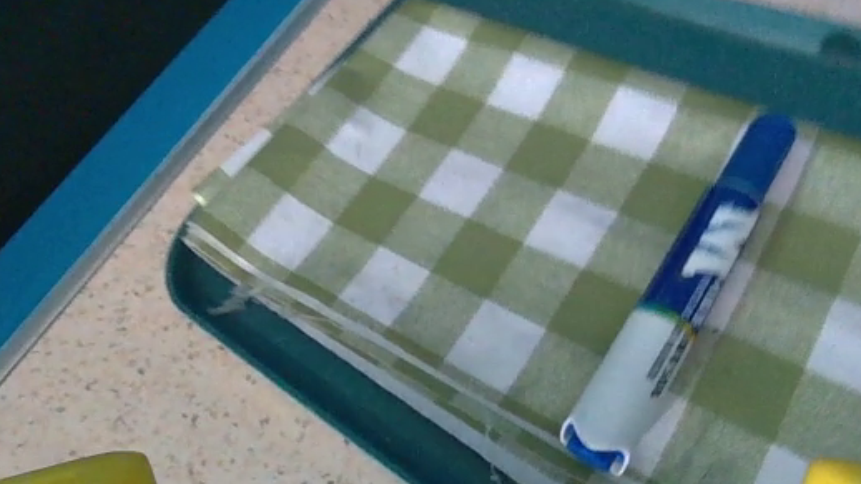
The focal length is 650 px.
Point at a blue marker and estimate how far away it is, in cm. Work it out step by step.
Location: (624, 400)
Endpoints: (657, 272), (711, 305)
Span in pixels = √((711 − 657)² + (305 − 272)²) = 63 px
Real span ≈ 1.8 cm
Depth = focal length × real span / span in pixels = 650 × 1.8 / 63 = 18.6 cm
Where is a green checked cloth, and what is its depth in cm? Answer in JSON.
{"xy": [461, 212], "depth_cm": 24.0}
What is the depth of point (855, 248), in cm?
19.7
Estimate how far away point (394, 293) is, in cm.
22.7
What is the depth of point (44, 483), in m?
0.081
